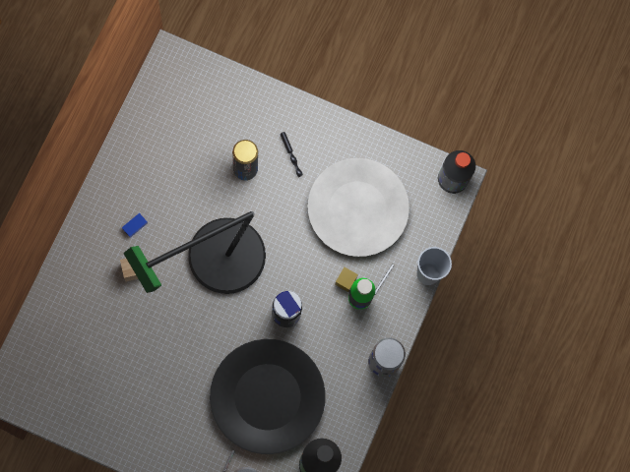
Operator: How far back from the lens is the cup at pixel x=433, y=265?
A) 2.96 meters
B) 1.43 meters
C) 6.13 meters
D) 12.72 meters
Robot: A
Operator: How far back from the lens is the block at pixel x=346, y=279?
A) 1.47 meters
B) 2.92 meters
C) 11.52 meters
D) 5.80 meters
Robot: B
Operator: How far back from the lens is the bottle at pixel x=456, y=171?
A) 0.79 meters
B) 1.51 meters
C) 2.89 meters
D) 0.41 meters
Robot: C
Operator: How far back from the lens is the plate at pixel x=358, y=206?
A) 2.07 meters
B) 2.98 meters
C) 4.28 meters
D) 6.15 meters
Robot: B
Operator: How far back from the lens is point x=341, y=252?
A) 1.97 meters
B) 2.93 meters
Robot: B
Operator: How far back from the lens is point x=401, y=323?
A) 2.93 meters
B) 4.61 meters
Robot: A
